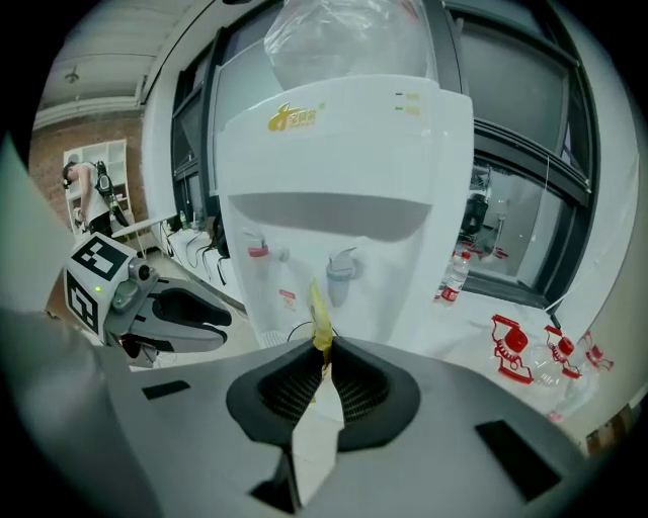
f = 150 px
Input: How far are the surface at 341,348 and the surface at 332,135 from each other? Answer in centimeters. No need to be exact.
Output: 16 centimeters
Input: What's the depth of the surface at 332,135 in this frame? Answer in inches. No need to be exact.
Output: 4 inches
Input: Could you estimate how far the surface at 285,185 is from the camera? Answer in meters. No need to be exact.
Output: 0.15 meters
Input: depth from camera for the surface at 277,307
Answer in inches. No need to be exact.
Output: 12 inches
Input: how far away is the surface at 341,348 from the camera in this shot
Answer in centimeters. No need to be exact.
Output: 9 centimeters
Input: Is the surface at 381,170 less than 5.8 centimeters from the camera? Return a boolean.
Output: False
